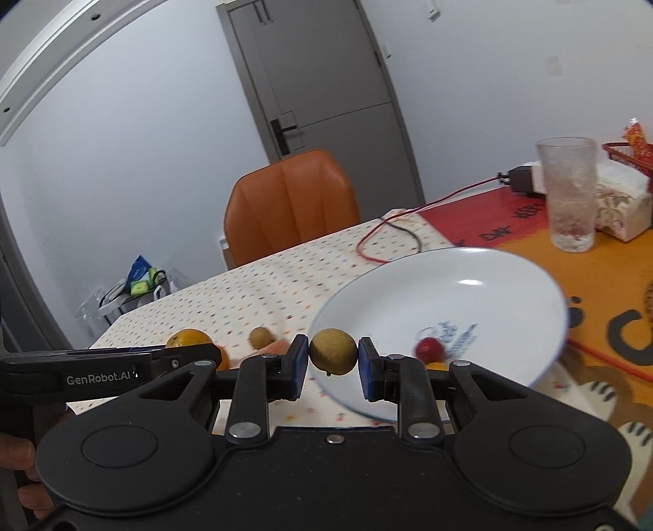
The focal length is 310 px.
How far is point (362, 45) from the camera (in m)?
1.553
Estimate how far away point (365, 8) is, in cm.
138.8
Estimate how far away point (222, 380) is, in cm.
8.5
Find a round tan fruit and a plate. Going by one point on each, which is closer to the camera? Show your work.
Round tan fruit: pixel (332, 349), depth ~ 12.8 cm
Plate: pixel (497, 310), depth ~ 23.7 cm
Comparison: 12.8 < 23.7
Closer to the camera: round tan fruit
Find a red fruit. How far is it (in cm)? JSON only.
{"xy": [429, 351], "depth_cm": 20.8}
